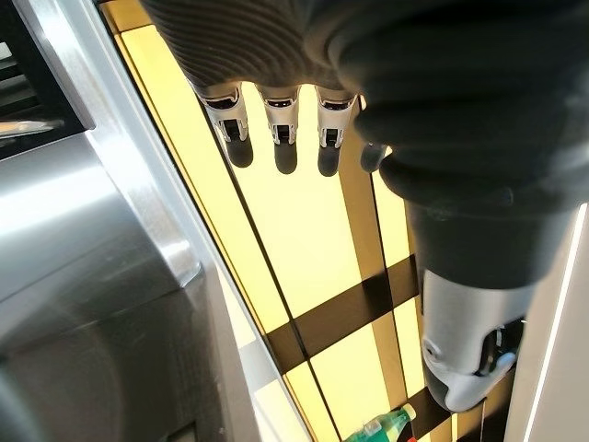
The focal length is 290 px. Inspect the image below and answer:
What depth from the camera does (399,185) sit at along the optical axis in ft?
0.213

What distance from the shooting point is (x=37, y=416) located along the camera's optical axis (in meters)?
0.189

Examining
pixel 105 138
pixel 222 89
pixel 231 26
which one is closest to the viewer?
pixel 231 26

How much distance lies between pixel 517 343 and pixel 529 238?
0.108 ft

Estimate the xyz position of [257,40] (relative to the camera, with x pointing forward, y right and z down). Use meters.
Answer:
(0.066, -0.010, -0.045)

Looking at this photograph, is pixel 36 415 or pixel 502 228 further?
pixel 36 415

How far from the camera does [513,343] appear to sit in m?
0.071

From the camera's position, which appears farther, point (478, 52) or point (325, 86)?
point (325, 86)

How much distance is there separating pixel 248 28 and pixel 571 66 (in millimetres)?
59

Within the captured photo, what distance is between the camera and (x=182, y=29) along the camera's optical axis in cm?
6.7

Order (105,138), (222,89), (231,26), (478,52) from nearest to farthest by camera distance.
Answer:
(478,52) < (231,26) < (222,89) < (105,138)

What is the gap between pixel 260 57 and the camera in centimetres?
7.1

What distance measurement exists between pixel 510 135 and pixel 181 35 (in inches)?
2.88

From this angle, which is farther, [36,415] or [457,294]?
[36,415]

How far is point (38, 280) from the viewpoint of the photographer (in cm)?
21.3

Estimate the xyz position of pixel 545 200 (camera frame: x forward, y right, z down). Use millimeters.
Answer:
(50, 43, -7)

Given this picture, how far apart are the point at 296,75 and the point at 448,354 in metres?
0.084

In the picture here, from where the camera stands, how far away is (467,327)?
2.75 inches

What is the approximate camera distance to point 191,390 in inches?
7.18

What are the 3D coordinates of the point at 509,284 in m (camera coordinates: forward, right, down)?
(0.061, 0.044, 0.010)

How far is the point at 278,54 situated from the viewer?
0.228 ft

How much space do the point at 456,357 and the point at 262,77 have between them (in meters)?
0.091
